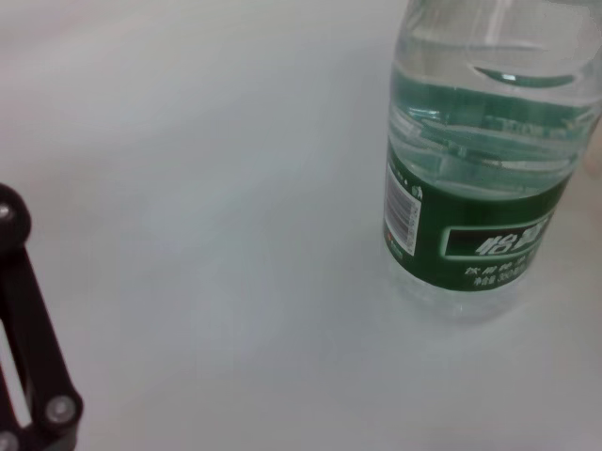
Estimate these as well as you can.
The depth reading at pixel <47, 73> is 35.1cm.
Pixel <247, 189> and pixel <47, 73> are 16.3cm apart.
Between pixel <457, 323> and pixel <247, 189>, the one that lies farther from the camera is pixel <247, 189>.
